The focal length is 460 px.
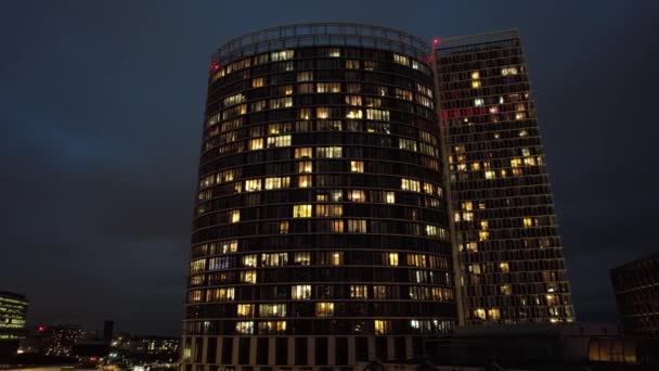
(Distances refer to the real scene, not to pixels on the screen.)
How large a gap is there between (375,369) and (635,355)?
33.9 meters

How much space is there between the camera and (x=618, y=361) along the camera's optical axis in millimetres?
59531

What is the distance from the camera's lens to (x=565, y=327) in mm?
74312

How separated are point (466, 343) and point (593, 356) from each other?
17.7 metres

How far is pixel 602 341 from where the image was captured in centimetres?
6391

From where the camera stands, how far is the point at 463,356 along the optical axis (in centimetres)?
6988

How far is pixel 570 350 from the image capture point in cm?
6869

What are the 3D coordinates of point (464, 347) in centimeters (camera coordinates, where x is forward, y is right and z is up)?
(7262, 2144, -2575)

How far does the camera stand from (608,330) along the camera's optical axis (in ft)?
250

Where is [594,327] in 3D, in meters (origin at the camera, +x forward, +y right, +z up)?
(75.00, 43.49, -23.21)

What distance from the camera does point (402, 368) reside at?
6088 cm

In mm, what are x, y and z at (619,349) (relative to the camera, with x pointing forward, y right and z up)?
(61094, 38761, -21952)

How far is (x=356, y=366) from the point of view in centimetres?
7900

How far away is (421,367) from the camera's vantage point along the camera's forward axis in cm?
4962
